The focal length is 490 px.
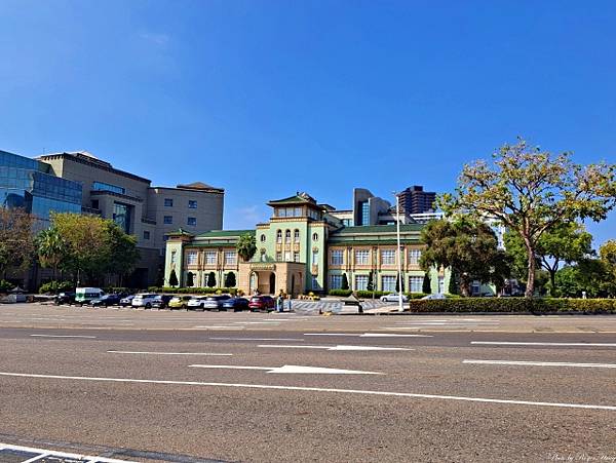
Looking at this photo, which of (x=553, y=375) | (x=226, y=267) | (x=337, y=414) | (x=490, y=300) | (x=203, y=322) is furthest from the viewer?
(x=226, y=267)

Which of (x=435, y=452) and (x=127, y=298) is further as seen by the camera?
(x=127, y=298)

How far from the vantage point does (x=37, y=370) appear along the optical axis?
10703mm

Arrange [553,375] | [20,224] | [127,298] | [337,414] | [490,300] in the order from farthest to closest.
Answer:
[20,224], [127,298], [490,300], [553,375], [337,414]

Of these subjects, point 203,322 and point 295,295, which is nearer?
point 203,322

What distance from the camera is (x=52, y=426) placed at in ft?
20.9

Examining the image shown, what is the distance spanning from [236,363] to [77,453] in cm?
587

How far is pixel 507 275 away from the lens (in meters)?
52.2

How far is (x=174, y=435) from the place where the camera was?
5883 millimetres

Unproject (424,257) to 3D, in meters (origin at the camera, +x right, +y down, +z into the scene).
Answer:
(12.52, 2.76, 52.41)

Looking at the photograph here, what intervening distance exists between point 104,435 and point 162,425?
0.71 meters

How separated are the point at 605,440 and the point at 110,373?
28.9 feet

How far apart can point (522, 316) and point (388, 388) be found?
86.8ft

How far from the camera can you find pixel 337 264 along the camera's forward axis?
73.1 meters

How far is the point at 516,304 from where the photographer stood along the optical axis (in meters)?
33.8

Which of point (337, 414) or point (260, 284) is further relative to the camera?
point (260, 284)

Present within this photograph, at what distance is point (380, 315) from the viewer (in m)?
36.0

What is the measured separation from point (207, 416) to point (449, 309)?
30658mm

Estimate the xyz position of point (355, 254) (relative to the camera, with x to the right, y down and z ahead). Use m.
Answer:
(7.04, 3.33, 71.94)

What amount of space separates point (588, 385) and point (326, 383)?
4403mm

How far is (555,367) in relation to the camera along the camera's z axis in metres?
9.88

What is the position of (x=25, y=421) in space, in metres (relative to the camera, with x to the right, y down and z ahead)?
(-3.86, 2.59, 6.65)

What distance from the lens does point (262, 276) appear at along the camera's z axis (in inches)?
2926
